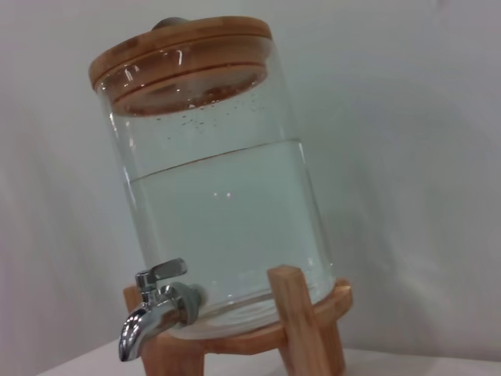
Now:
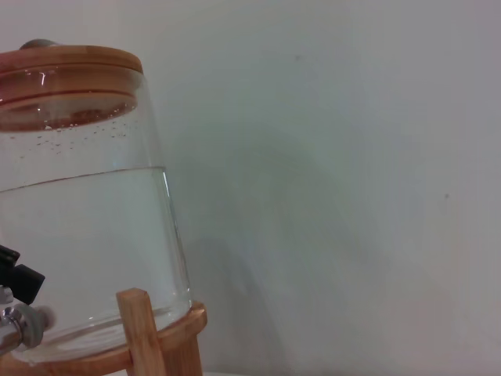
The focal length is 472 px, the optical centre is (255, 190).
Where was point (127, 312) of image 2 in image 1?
[282, 290]
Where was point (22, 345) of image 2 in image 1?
[179, 322]
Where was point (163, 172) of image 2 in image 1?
[299, 144]
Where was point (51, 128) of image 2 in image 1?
[194, 107]
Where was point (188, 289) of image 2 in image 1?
[331, 263]
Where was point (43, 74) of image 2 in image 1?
[180, 52]
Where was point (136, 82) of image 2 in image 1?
[267, 50]
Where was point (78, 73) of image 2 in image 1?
[214, 47]
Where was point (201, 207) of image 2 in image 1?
[330, 179]
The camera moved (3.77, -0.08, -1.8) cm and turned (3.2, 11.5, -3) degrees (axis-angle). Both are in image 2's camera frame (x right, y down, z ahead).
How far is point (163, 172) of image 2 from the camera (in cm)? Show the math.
Match in image 1: (299, 144)
Lens distortion: small
With the camera's turn undone = (299, 144) rotated by (-3.2, -11.5, 3) degrees = (206, 170)
Parallax in x = 206 - 163 = 43 px
Pixels from centre = 206 - 255 = -49 px
Depth = (focal length · move right - pixels from centre · move ahead) / parallax = (472 · 3.77 - (-49) · (-1.8)) / 43 = (1779.44 - 88.2) / 43 = 1691.24 / 43 = 39.3 cm
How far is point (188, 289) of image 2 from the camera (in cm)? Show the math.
Match in image 1: (331, 263)
Lens distortion: small
With the camera's turn undone = (331, 263) rotated by (-3.2, -11.5, 3) degrees = (231, 291)
Parallax in x = 231 - 188 = 43 px
Pixels from centre = 231 - 255 = -24 px
Depth = (focal length · move right - pixels from centre · move ahead) / parallax = (472 · 3.77 - (-24) · (-1.8)) / 43 = (1779.44 - 43.2) / 43 = 1736.24 / 43 = 40.4 cm
